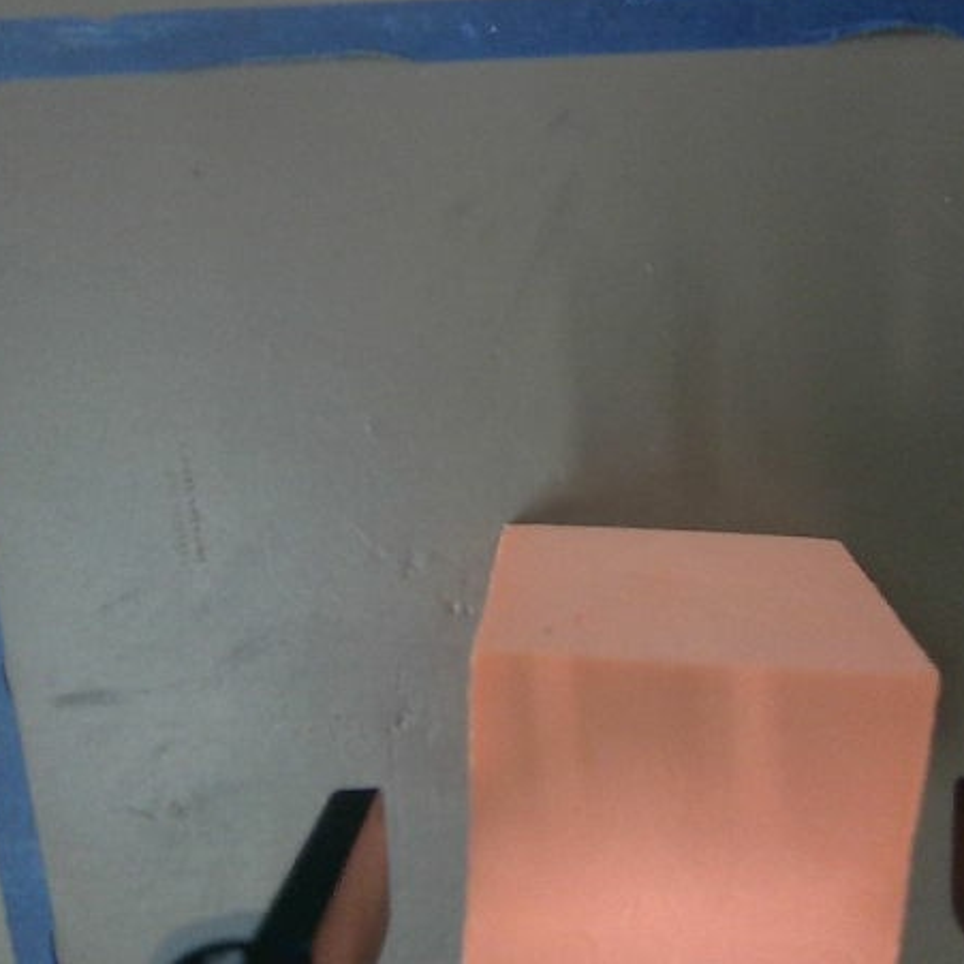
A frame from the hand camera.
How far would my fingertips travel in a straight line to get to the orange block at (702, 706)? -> ~43 millimetres.
